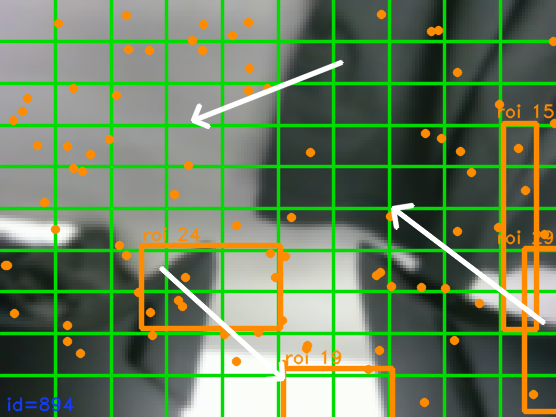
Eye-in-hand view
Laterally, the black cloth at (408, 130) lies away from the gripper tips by 5.2 centimetres to the right.
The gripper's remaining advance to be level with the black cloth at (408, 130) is 3.7 centimetres.
